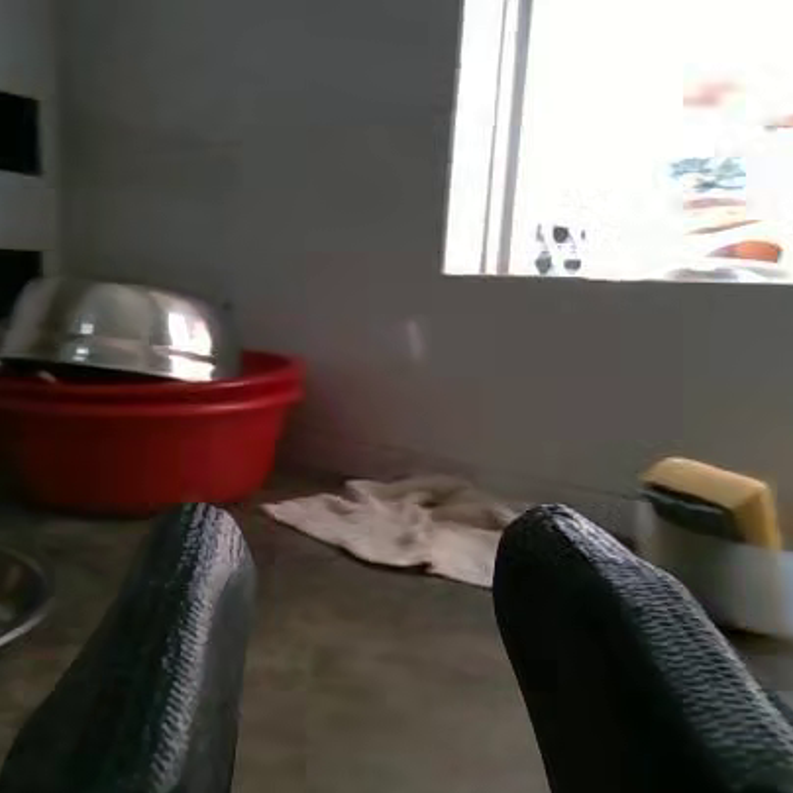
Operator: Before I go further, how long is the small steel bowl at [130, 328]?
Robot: Estimated 18.6 cm.
